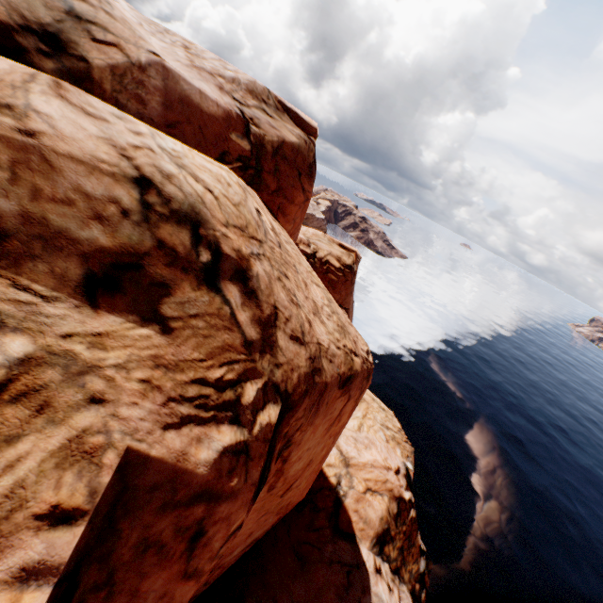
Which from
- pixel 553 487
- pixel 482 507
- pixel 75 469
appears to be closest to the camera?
pixel 75 469

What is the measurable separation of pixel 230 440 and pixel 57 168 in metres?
4.02

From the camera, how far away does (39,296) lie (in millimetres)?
3148

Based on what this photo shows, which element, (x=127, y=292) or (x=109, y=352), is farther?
(x=127, y=292)

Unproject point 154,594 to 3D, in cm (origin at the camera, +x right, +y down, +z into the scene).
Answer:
(-160, 318, 328)

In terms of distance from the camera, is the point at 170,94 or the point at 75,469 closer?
the point at 75,469

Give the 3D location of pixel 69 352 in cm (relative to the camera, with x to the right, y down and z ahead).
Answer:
(-237, 52, 307)

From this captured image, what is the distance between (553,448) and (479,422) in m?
16.9

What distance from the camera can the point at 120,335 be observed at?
3566 mm

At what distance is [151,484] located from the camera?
3.16m

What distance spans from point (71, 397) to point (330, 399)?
6497mm

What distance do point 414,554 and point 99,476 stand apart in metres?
17.3

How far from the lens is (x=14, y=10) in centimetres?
534

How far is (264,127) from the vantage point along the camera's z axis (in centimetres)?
1157

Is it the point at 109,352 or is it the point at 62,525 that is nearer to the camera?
the point at 62,525

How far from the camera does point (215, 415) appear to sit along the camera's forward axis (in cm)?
420

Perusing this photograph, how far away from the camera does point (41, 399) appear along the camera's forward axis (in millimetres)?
2689

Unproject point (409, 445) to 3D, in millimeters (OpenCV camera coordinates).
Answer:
(6429, 8563, 17969)

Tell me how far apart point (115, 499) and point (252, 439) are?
79.4 inches

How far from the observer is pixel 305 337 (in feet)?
23.3

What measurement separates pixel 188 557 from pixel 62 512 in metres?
1.85

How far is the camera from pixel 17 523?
2.22 metres

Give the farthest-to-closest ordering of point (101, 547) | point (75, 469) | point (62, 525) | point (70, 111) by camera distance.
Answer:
point (70, 111), point (101, 547), point (75, 469), point (62, 525)
